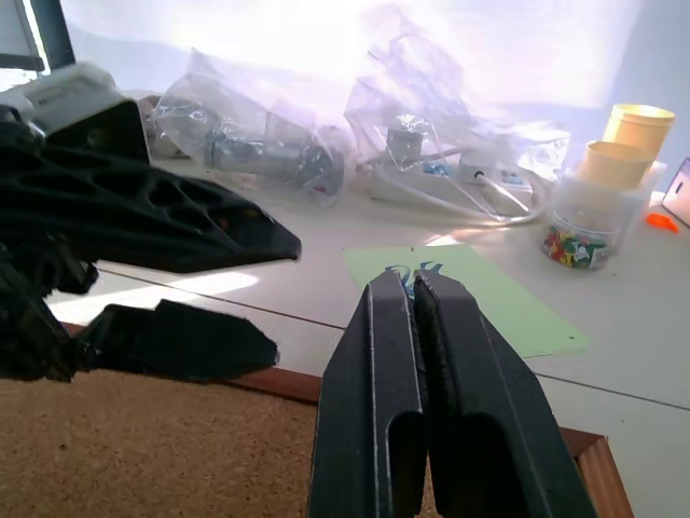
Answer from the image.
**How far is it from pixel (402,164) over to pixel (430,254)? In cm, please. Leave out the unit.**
11.4

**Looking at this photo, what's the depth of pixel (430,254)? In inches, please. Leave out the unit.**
15.6

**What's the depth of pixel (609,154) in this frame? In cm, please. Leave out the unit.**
43.1

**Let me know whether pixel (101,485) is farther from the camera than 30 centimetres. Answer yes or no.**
No.

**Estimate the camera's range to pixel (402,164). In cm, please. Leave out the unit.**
45.5

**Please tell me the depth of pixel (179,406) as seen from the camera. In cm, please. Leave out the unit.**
22.7

